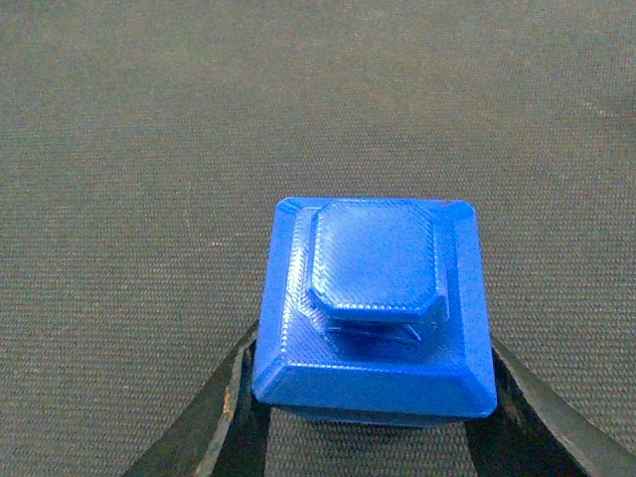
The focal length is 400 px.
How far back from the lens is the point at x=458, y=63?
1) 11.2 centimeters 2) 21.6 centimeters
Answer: 2
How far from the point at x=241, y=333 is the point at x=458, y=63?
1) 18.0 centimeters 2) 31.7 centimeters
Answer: 1
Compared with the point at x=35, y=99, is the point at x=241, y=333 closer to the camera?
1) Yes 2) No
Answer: 1
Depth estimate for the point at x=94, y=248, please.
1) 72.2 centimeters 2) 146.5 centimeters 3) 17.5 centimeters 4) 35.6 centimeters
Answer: 3
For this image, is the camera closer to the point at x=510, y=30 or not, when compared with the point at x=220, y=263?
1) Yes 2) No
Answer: 2
